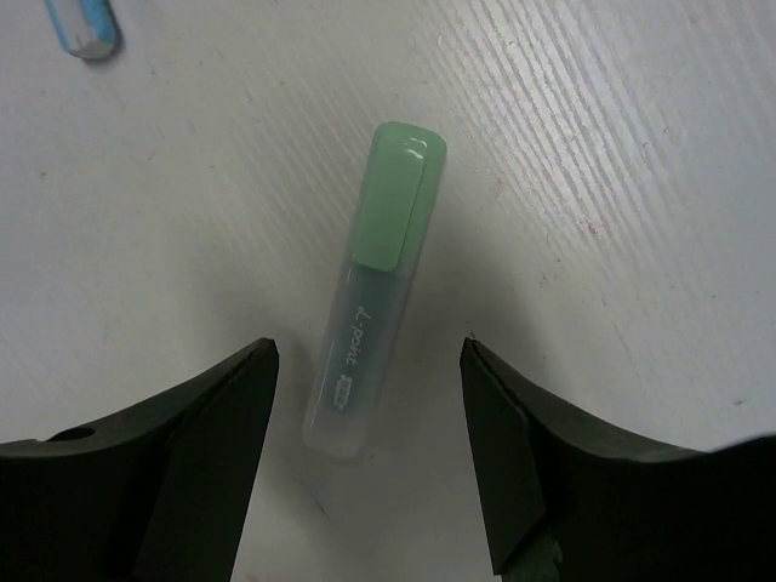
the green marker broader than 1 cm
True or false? True.
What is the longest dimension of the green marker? Somewhere around 11.9 cm.
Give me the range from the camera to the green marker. It's roughly 14.3 cm from the lens.
